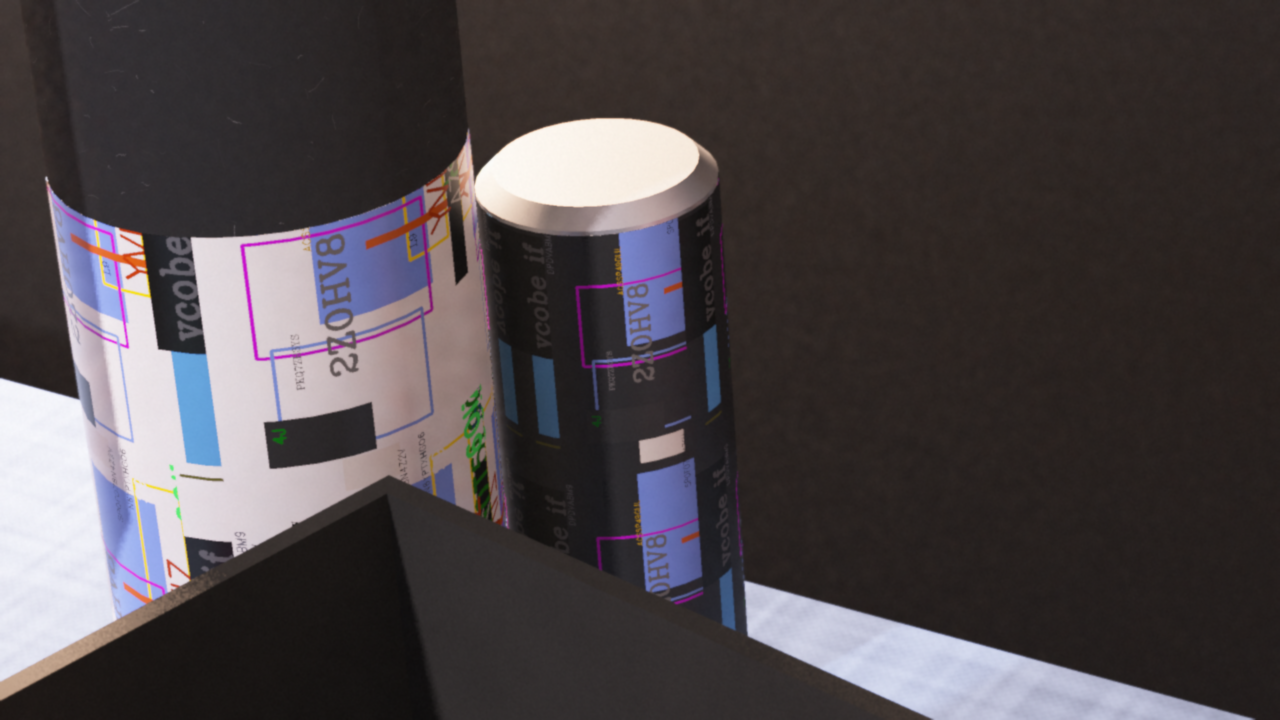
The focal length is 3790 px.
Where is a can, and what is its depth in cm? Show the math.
Pixel: (616, 356)
Edges: (494, 388), (731, 373)
Size in pixels = √((731 - 494)² + (388 - 373)²) = 237 px
Actual size ≈ 5.2 cm
Depth = focal length × actual size / size in pixels = 3790 × 5.2 / 237 = 83.2 cm
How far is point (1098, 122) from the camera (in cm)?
102.2
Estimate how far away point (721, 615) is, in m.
0.856
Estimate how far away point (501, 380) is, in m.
0.834
